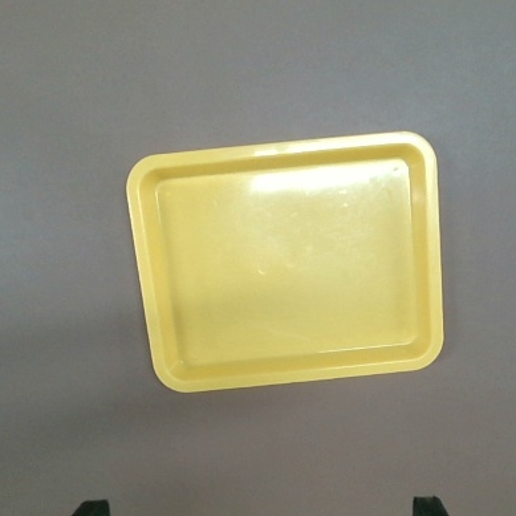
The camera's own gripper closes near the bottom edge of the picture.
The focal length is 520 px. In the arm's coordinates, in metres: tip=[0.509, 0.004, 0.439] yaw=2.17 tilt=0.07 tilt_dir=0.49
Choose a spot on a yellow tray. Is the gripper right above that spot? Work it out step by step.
Yellow tray: pixel (288, 258)
Where the gripper would land: (286, 299)
Gap right in the picture ≈ 0.004 m
Gap up in the picture ≈ 0.048 m
Picture right, in the arm's axes = (cos(yaw), sin(yaw)) = (cos(2.17), sin(2.17)) = (-0.564, 0.826)
Picture up, in the arm's axes = (-sin(yaw), cos(yaw)) = (-0.826, -0.564)
Move = gap right * picture right + gap up * picture up = 0.004 * (-0.564, 0.826) + 0.048 * (-0.826, -0.564) = (-0.042, -0.024) m
New position = tip + move = (0.509, 0.004) + (-0.042, -0.024) = (0.467, -0.020) m
Length of the move = sqrt((-0.042)^2 + (-0.024)^2) = 0.048 m
Lined up (within 0.02 m)? 0.048 >= 0.02, so no
